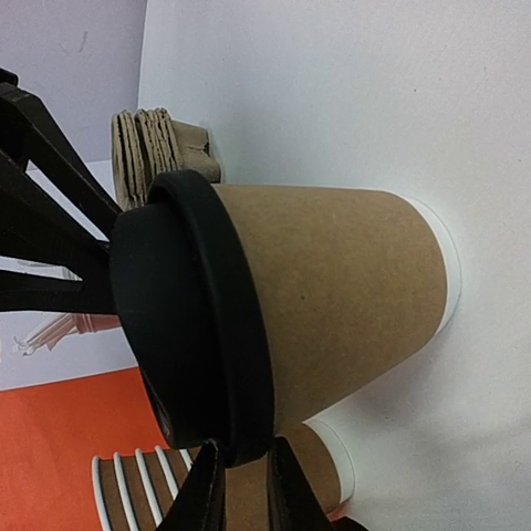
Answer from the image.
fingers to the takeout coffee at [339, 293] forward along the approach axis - 2 centimeters
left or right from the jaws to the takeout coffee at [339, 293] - Right
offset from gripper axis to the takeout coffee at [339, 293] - 2 centimeters right / 4 centimeters up
